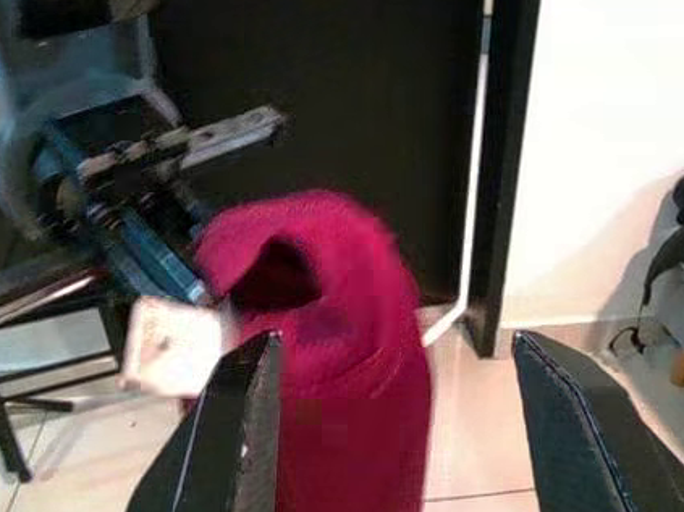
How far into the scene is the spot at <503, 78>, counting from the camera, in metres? Approx. 1.120 m.
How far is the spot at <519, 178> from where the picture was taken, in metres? Approx. 1.184 m.
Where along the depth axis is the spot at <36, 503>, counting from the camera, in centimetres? Approx. 115.7 cm.
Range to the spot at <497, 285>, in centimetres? Approx. 129.1 cm.
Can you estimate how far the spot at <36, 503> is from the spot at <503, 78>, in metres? Approx. 1.111 m.
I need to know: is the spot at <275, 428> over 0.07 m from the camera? Yes.
